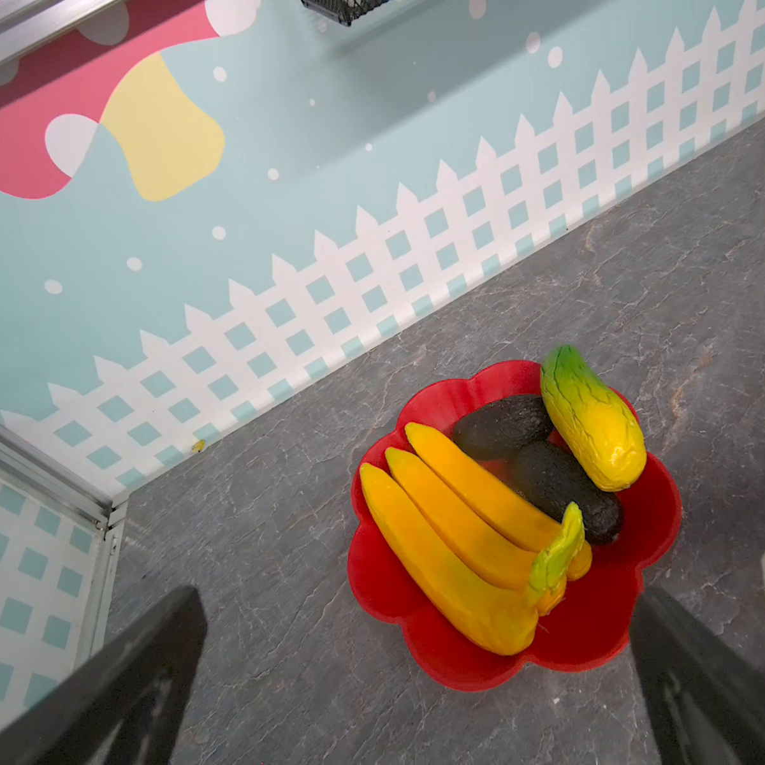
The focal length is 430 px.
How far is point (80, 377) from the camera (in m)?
0.52
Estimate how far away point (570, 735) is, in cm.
26.6
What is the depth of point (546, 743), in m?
0.27
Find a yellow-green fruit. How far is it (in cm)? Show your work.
Position in the image: (592, 421)
Edges: (549, 354), (635, 480)
Size in the image = √((635 - 549)² + (480 - 354)²) = 153 px
Real size ≈ 11.4 cm
Distance = focal length · real size / size in the image = 430 · 11.4 / 153 = 32.0 cm
